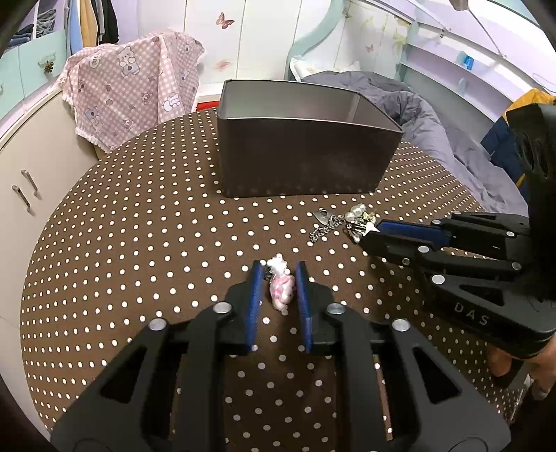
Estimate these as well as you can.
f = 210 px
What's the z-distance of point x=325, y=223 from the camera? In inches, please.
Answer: 6.3 inches
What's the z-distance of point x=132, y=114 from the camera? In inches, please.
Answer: 26.0 inches
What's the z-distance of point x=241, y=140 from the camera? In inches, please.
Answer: 5.0 inches
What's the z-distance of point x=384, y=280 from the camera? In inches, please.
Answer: 5.2 inches
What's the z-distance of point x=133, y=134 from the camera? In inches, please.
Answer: 28.4 inches
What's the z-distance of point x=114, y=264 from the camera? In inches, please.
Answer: 4.4 inches
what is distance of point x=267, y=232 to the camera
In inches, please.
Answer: 5.9 inches
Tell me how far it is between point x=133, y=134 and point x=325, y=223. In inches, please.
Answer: 36.8 inches
